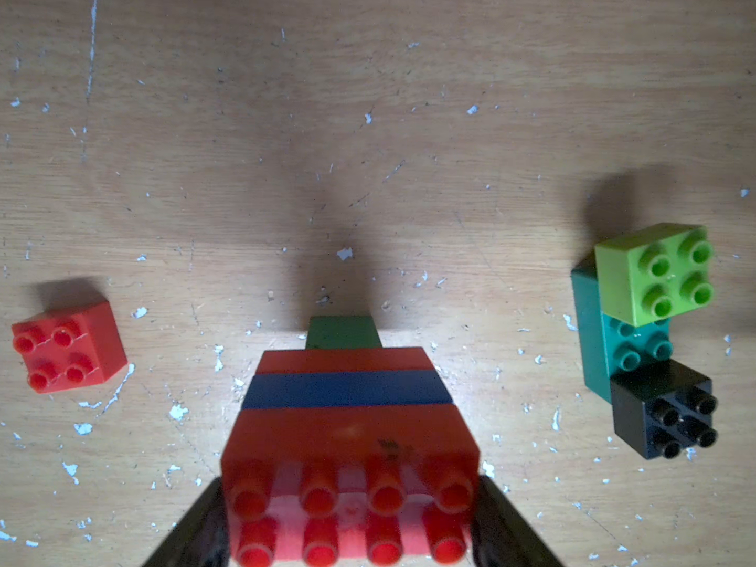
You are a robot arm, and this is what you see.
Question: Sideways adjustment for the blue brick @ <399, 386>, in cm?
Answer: 1.7 centimetres to the right

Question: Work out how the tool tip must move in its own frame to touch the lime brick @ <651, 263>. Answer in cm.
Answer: 11.9 centimetres to the right; 3.6 centimetres up; 6.4 centimetres forward

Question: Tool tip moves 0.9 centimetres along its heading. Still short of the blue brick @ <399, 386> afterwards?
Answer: yes

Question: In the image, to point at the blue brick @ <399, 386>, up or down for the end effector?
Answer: up

